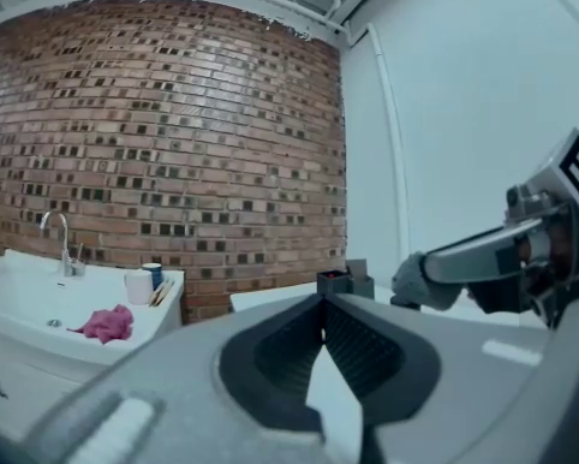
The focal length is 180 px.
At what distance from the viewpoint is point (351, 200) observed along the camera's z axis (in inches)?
38.44

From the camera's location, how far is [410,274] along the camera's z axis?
0.452 feet

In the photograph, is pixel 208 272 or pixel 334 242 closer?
pixel 208 272

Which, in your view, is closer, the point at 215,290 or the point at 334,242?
the point at 215,290

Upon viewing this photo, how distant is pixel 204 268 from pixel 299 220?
48.8cm

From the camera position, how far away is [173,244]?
2.300 feet

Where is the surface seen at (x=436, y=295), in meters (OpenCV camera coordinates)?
(0.121, 0.058, 0.122)

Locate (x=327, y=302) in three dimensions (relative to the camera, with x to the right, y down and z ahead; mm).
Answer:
(22, 43, 105)

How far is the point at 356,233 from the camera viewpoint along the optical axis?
3.098ft

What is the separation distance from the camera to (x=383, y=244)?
2.529 ft

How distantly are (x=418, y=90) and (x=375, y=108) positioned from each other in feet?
0.872

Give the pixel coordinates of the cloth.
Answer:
(107,321)

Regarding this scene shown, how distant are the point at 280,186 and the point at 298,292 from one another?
19.31 inches

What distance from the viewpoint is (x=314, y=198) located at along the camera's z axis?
93.4 centimetres

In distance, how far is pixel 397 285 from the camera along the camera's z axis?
151 millimetres

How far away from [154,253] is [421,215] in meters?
1.073

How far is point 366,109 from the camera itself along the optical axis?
813 mm

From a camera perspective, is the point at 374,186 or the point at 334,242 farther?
the point at 334,242
